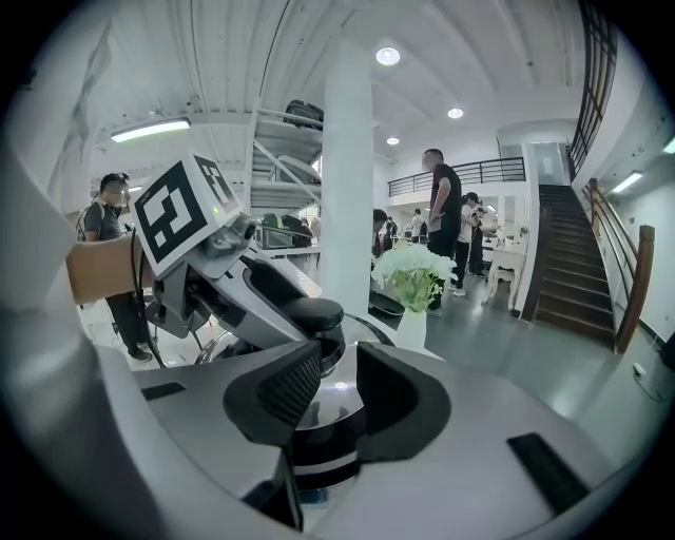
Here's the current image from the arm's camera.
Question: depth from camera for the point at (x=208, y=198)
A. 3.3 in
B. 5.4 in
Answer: A

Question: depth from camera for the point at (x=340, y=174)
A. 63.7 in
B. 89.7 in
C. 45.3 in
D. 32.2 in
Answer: D

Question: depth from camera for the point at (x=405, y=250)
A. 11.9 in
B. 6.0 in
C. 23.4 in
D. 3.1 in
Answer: A

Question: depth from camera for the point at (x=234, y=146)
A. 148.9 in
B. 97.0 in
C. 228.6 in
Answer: B

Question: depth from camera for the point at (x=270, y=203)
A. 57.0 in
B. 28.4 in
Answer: A

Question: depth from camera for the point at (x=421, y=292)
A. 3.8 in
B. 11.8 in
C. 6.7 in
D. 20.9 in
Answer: B

